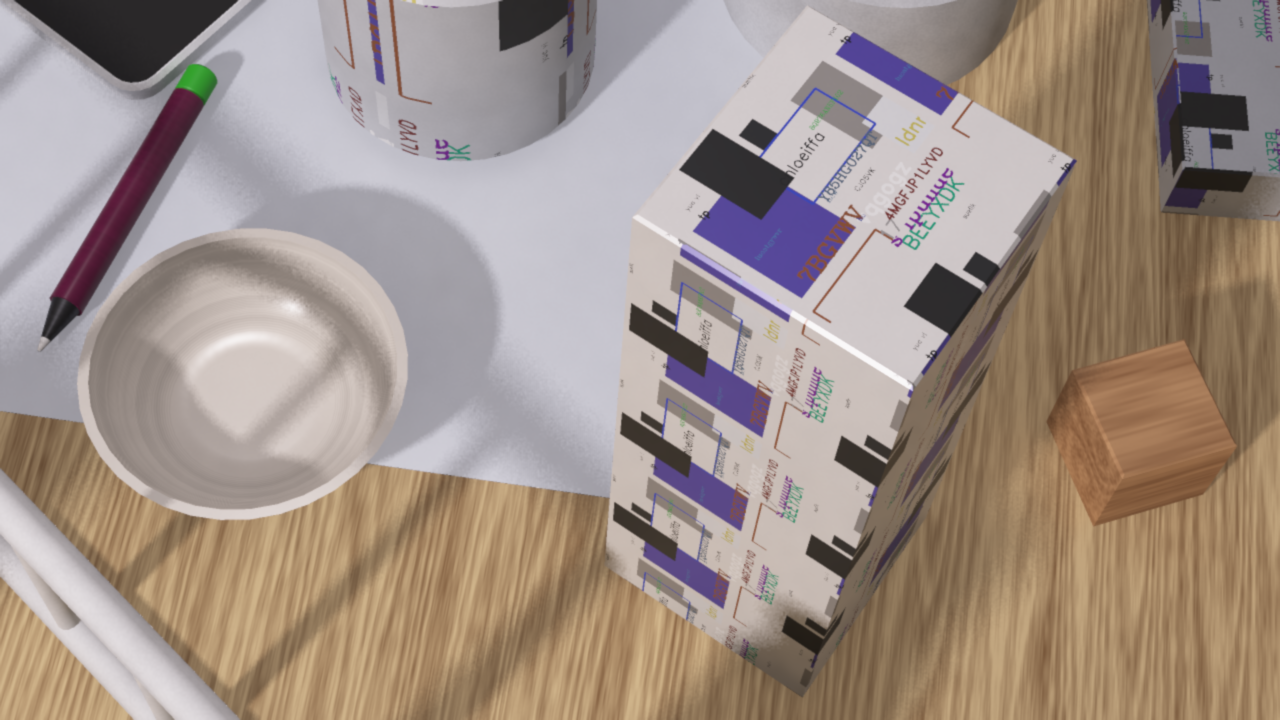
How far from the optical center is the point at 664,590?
0.578 meters

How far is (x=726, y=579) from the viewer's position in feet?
1.783

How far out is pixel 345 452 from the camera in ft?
1.946

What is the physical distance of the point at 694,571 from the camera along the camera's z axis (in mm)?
553

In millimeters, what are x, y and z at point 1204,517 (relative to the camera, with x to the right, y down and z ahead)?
(164, 46, 608)

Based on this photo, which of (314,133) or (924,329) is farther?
(314,133)

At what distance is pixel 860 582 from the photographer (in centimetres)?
53.7

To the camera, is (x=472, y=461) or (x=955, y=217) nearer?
(x=955, y=217)

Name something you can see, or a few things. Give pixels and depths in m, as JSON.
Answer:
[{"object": "bowl", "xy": [242, 374], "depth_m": 0.611}, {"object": "pen", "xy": [128, 200], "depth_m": 0.629}]

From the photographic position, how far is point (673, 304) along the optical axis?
17.39 inches

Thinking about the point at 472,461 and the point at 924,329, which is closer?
the point at 924,329

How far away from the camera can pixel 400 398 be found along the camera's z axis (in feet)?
1.920

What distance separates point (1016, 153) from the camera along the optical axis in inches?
17.07

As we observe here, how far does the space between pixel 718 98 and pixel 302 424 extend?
0.564 ft

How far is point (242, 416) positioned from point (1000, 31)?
0.886ft

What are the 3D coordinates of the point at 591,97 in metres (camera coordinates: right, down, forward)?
(-0.015, -0.084, 0.666)

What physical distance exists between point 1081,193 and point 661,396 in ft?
0.755

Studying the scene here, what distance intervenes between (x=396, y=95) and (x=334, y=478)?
4.77 inches
